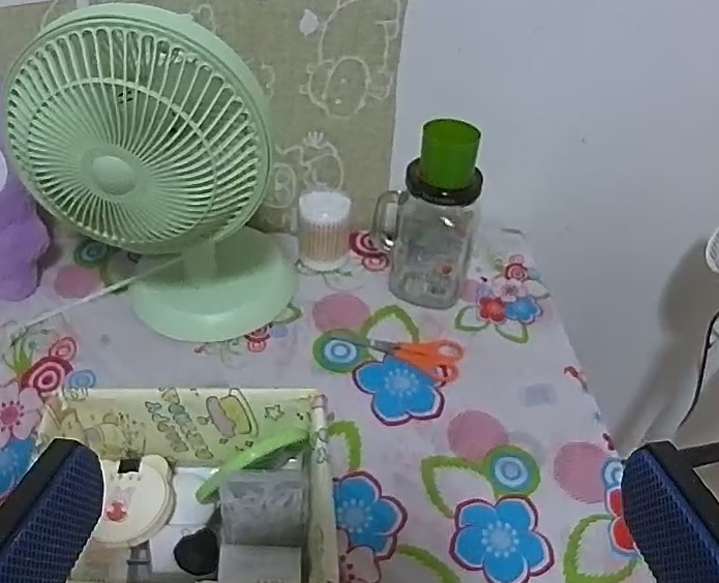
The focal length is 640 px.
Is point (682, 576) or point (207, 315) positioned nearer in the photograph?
point (682, 576)

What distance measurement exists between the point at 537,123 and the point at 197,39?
0.434 m

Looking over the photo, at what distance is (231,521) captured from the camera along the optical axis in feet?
1.279

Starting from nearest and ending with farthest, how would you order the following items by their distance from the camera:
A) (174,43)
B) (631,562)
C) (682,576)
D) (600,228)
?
1. (682,576)
2. (174,43)
3. (631,562)
4. (600,228)

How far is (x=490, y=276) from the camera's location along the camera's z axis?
0.690 metres

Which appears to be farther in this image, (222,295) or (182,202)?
(222,295)

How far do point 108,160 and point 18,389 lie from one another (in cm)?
26.2

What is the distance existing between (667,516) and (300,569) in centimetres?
35.4

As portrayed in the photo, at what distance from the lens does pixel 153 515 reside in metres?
0.402

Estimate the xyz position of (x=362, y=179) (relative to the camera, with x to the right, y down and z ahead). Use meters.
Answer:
(0.003, -0.126, 0.710)

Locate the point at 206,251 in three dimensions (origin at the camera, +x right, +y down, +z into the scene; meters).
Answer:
(-0.150, -0.039, 0.614)

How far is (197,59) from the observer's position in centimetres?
38.4

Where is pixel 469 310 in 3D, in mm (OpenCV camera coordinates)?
(112, 20, 646)

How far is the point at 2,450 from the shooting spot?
1.575ft

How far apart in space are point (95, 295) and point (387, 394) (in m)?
0.324

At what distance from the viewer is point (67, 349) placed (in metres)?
0.573

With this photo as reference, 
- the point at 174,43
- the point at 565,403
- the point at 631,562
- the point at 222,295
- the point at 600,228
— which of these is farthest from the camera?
the point at 600,228

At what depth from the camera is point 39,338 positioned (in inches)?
22.84

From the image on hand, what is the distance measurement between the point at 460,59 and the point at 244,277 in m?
0.317

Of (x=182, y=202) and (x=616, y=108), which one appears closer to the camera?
(x=182, y=202)

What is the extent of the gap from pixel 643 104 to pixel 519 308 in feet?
0.962

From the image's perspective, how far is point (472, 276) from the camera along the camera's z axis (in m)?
0.689

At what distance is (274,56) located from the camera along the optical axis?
1.974 ft
